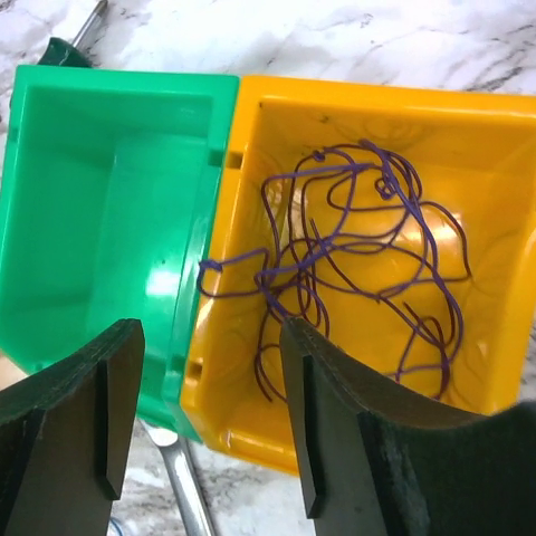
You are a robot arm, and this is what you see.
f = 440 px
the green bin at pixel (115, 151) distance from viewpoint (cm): 28
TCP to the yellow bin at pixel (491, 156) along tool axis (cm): 7
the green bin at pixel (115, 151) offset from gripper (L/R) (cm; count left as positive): 7
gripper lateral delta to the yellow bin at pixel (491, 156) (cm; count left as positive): -11
